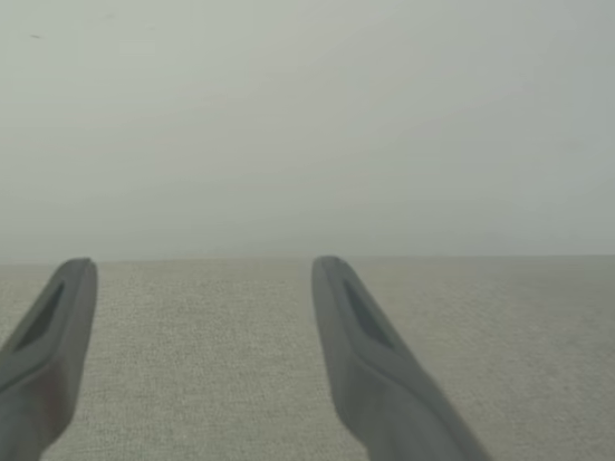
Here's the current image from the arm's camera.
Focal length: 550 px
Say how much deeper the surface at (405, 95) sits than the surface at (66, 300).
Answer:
558 mm, approximately.
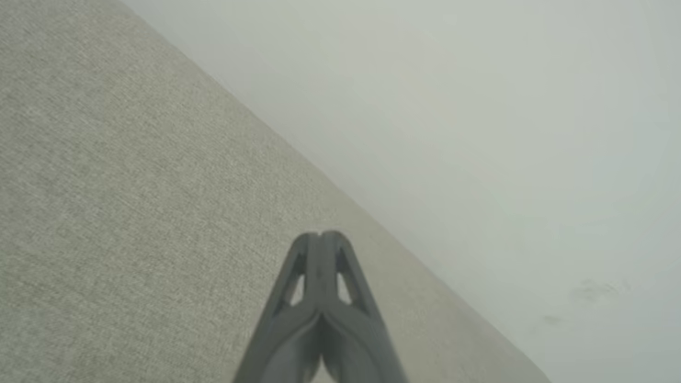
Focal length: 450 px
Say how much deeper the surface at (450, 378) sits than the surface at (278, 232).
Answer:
62 mm, approximately.
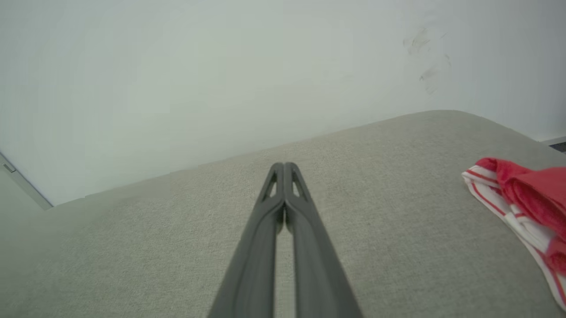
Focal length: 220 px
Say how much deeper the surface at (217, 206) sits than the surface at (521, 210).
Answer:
147 mm, approximately.
